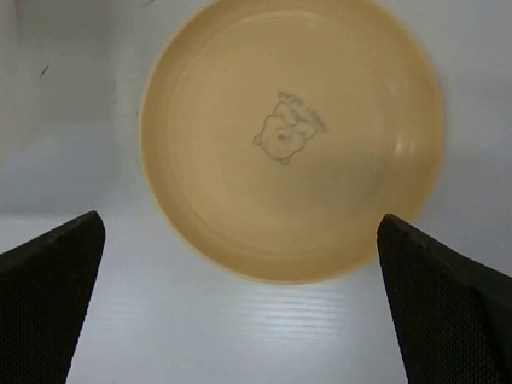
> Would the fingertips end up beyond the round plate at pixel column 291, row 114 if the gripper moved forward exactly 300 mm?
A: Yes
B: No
A
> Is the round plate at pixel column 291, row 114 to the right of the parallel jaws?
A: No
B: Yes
B
